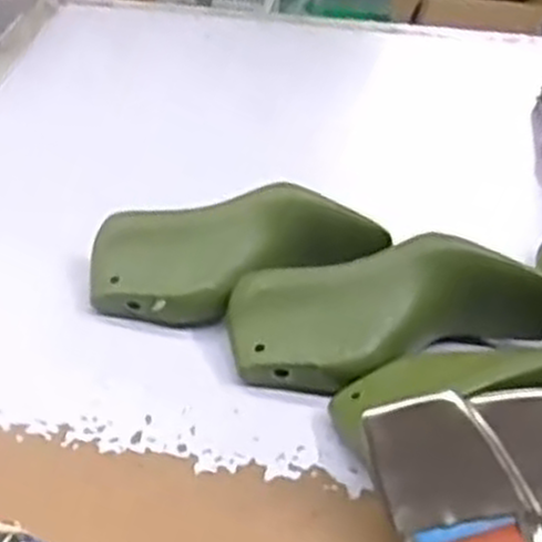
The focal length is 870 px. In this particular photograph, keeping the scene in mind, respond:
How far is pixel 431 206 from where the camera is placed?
102.3 centimetres

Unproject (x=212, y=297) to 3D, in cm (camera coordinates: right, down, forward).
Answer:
(-4.5, 2.1, 66.7)

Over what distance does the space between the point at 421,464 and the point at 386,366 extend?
12.8 centimetres

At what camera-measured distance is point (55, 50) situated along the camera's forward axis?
1.113 metres

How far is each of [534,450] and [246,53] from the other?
2.594ft

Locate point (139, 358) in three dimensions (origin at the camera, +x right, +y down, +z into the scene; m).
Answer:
(-0.098, 0.065, 0.640)

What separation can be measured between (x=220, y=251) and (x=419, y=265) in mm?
148

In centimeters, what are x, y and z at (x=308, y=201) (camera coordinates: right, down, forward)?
(2.7, -5.1, 68.2)

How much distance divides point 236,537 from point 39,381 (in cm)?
19.3

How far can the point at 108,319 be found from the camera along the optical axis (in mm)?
674

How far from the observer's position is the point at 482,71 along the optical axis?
1197 mm

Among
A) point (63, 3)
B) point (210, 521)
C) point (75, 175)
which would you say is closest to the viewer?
point (210, 521)

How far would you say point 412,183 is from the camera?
1.050m

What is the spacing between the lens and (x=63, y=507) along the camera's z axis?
0.512 meters

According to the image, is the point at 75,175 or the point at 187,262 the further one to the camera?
the point at 75,175

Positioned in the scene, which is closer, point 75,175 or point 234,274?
point 234,274

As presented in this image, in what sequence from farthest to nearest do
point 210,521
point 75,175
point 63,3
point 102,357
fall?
1. point 63,3
2. point 75,175
3. point 102,357
4. point 210,521

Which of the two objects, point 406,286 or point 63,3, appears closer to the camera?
point 406,286

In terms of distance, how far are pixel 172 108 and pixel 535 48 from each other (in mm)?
509

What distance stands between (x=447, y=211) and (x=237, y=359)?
473 millimetres

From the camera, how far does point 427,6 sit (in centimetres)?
261.6

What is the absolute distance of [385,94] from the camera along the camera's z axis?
115.3cm

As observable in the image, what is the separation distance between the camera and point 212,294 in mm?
667
